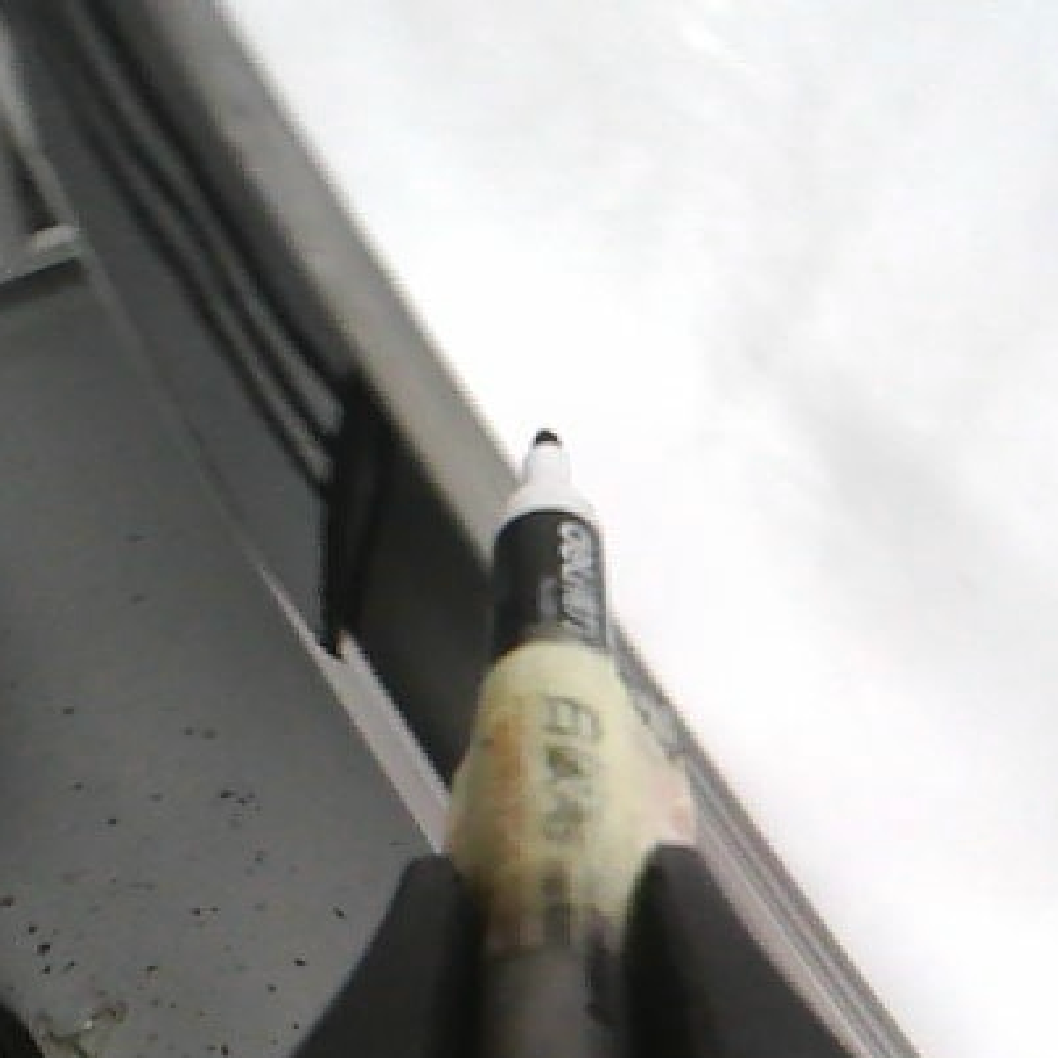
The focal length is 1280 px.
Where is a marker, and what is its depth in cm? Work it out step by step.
Location: (550, 812)
Opposite edges: (451, 842), (647, 852)
Apparent size = √((647 − 451)² + (852 − 842)²) = 196 px
True size ≈ 1.8 cm
Distance = focal length × true size ÷ apparent size = 1280 × 1.8 ÷ 196 = 11.8 cm
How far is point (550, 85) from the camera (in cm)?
29.1
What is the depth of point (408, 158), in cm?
31.4
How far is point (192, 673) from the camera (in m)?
1.159
